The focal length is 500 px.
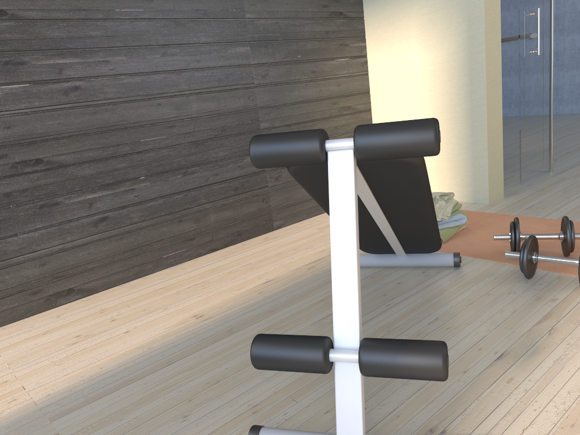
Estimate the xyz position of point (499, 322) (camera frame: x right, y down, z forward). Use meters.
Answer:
(0.71, 0.36, 1.70)

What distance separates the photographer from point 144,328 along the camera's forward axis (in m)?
2.00

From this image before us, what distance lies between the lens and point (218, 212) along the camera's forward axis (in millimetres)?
2877

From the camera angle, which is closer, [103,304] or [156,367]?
[156,367]

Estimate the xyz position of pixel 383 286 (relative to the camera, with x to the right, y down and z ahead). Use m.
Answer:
(0.39, 0.29, 2.12)

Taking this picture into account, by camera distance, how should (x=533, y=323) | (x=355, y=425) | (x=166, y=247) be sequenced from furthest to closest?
(x=166, y=247), (x=533, y=323), (x=355, y=425)

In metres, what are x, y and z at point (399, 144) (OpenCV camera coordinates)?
(0.24, -0.16, 1.08)

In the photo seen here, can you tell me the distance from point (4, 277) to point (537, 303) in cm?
216

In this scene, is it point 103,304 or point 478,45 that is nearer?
point 103,304

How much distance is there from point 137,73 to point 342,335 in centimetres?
187

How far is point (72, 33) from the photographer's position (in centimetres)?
226

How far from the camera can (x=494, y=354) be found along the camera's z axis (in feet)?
4.98

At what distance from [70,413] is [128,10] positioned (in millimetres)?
1832

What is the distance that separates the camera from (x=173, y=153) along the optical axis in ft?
8.68

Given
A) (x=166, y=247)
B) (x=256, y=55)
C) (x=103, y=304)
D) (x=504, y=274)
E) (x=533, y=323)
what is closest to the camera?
(x=533, y=323)

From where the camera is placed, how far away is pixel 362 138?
1.10m

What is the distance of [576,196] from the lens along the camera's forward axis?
10.2 ft

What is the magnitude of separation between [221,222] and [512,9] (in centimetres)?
273

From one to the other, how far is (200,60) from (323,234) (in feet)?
3.90

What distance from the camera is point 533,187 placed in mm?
3433

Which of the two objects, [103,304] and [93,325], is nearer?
[93,325]

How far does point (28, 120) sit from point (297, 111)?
5.17 feet

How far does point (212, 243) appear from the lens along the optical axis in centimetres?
287
